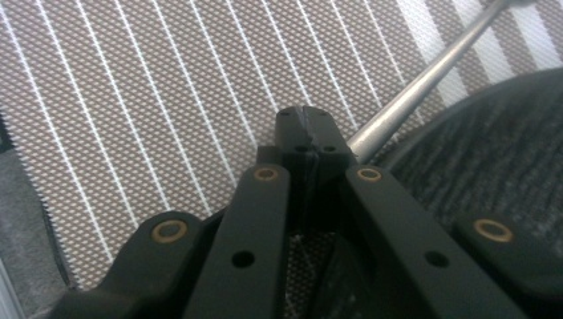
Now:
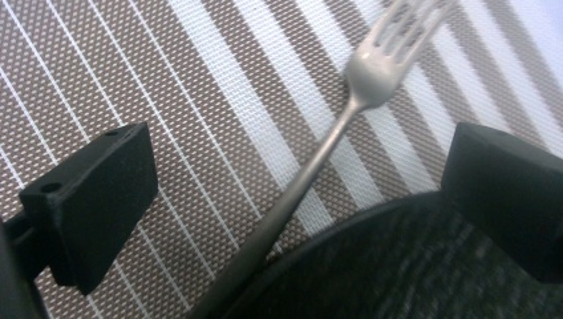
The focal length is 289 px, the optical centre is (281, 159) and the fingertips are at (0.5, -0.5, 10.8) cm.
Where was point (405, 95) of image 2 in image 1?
out of view
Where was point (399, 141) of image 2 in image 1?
[542, 41]
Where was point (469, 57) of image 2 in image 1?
out of view
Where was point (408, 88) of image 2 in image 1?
out of view
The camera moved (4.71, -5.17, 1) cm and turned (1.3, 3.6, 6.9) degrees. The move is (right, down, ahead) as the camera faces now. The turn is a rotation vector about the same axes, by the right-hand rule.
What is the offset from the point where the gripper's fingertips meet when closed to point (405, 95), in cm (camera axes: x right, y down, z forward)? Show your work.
In image 1: out of view, so can't triangulate
Depth by eye ≈ 12.1 cm
Right of the camera = (x − centre x) × depth ÷ focal length = (405 − 281) × 12.1 ÷ 289 = 5.2 cm
Down from the camera = (y − centre y) × depth ÷ focal length = (95 − 159) × 12.1 ÷ 289 = -2.7 cm
From the fingertips = (right, down, depth) − fingertips = (5.2, -2.7, 12.1) − (0.5, -0.5, 10.8) = (4.7, -2.2, 1.3) cm
Between the fingers? no
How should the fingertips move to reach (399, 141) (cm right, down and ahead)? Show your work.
In image 1: (542, 41)
Lens distortion: small
Corrected for the turn = (542, 41) rotated by (-1.3, -3.6, -6.9) degrees = (494, 27)
Parallax in y = 27 − 141 = -114 px
Pixels from centre = 27 − 159 = -132 px
Depth = (focal length × move down − pixels from centre × move ahead) ÷ parallax = (289 × (-5.17) − (-132) × 1) ÷ (-114) = (-1494.13 − (-132)) ÷ (-114) = -1362.13 ÷ (-114) = 11.9 cm
Right of the camera = (x − centre x) × depth ÷ focal length = (399 − 281) × 11.9 ÷ 289 = 4.9 cm
Down from the camera = (y − centre y) × depth ÷ focal length = (141 − 159) × 11.9 ÷ 289 = -0.7 cm
From the fingertips = (right, down, depth) − fingertips = (4.9, -0.7, 11.9) − (0.5, -0.5, 10.8) = (4.4, -0.2, 1.1) cm
Between the fingers? maybe
